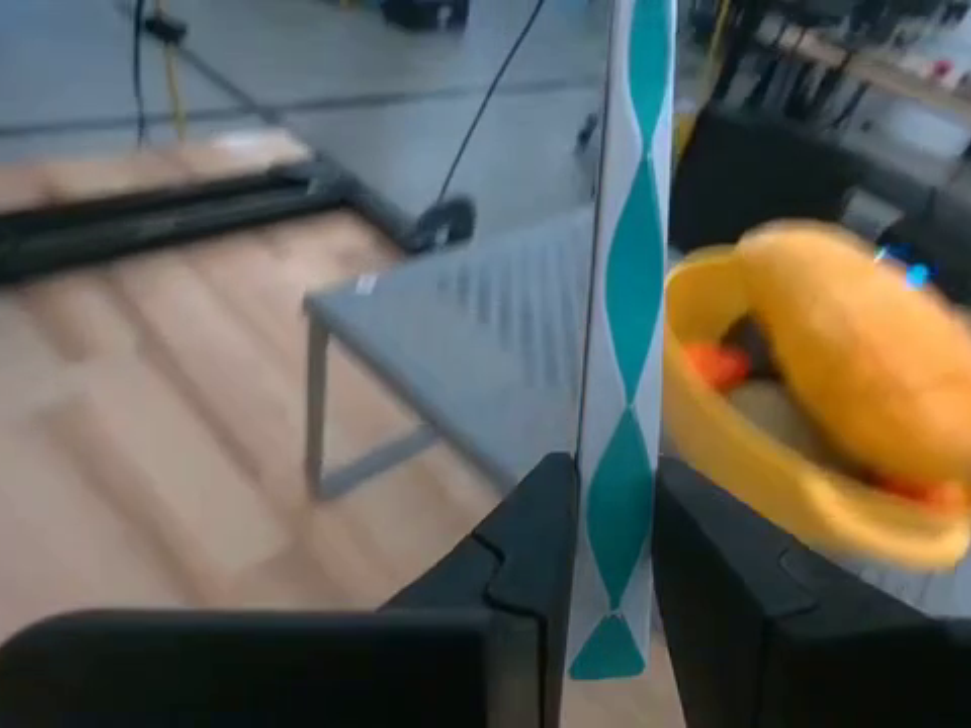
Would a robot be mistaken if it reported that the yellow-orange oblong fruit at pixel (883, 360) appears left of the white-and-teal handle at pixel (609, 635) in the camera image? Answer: yes
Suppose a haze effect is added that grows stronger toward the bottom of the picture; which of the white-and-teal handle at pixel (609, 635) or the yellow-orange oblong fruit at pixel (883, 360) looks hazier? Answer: the white-and-teal handle
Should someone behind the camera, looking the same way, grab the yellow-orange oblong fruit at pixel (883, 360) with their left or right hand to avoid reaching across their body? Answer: right
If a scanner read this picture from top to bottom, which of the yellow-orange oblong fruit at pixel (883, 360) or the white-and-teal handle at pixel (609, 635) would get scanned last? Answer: the white-and-teal handle
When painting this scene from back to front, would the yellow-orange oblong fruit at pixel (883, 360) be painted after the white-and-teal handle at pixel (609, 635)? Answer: no
